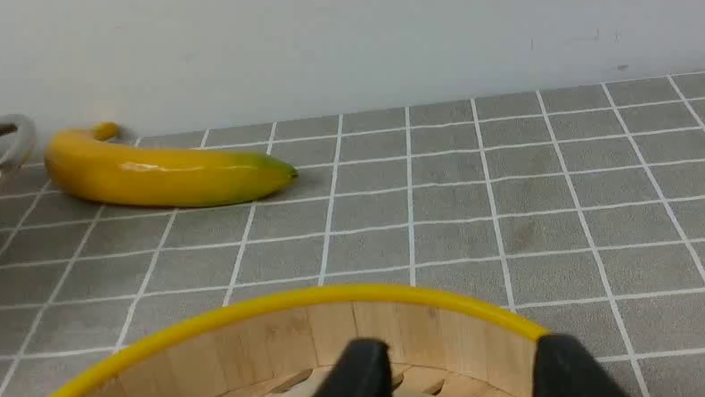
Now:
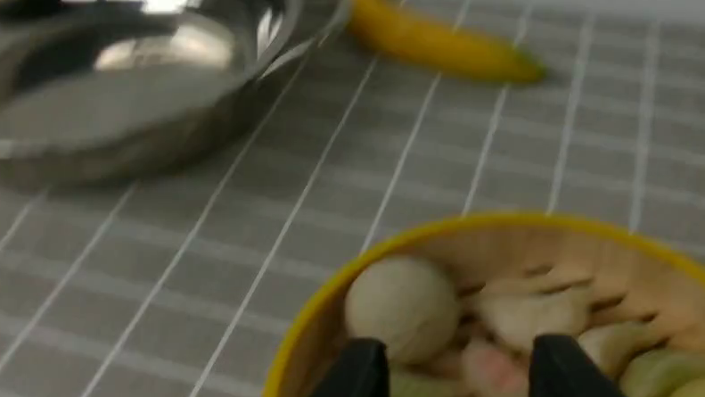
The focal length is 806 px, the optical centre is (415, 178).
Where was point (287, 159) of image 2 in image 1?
out of view
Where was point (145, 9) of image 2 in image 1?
out of view
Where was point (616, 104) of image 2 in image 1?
[376, 189]
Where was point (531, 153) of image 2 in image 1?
[288, 259]
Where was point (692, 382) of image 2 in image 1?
out of view
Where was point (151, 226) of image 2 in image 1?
out of view
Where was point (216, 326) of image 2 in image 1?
out of view
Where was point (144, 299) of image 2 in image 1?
out of view
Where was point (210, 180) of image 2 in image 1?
out of view
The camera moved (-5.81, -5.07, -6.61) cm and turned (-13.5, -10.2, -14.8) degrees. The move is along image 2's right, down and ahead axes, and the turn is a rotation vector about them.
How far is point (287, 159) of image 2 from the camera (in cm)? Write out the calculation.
In image 1: out of view, so can't triangulate
Estimated depth ~ 49.1 cm
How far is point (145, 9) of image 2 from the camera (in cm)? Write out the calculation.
In image 1: out of view, so can't triangulate
Estimated depth ~ 57.1 cm
